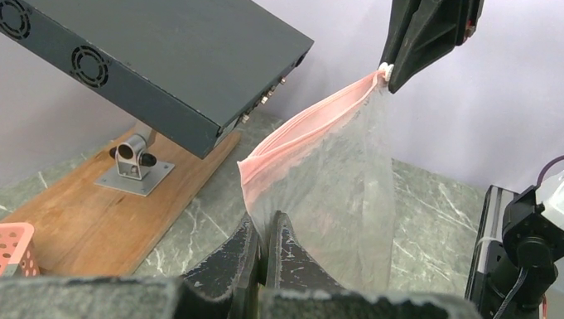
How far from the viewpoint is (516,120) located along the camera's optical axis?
0.650 meters

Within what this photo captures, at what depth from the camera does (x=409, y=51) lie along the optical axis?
0.991 feet

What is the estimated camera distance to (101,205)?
55.6cm

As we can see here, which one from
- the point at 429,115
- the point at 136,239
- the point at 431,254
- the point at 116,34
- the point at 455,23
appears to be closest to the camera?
the point at 455,23

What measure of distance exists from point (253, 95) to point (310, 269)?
0.321 meters

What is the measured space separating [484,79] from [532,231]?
13.44 inches

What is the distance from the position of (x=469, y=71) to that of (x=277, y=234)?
2.200ft

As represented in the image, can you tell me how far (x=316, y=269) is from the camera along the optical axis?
0.085 metres

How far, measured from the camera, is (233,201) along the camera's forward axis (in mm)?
612

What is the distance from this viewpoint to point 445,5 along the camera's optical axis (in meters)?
0.295

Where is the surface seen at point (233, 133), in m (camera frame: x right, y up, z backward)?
(-0.107, 0.056, -0.793)

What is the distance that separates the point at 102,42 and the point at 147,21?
9.0 cm

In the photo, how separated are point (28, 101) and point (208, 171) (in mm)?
313

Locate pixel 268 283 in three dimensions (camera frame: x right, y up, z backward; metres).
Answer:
(-0.003, -0.027, -0.077)

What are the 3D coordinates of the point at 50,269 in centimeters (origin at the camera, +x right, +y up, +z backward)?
(-29.4, -14.0, -44.6)

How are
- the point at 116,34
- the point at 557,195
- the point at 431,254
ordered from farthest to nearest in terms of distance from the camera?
the point at 431,254 → the point at 557,195 → the point at 116,34

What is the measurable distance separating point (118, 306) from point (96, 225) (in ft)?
1.822

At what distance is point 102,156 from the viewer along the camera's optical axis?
671 millimetres

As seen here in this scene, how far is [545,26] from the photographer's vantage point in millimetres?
573

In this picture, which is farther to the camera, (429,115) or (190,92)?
(429,115)

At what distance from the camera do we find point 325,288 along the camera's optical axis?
0.240ft

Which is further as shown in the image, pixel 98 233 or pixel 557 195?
pixel 98 233

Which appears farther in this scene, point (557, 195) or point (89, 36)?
point (557, 195)
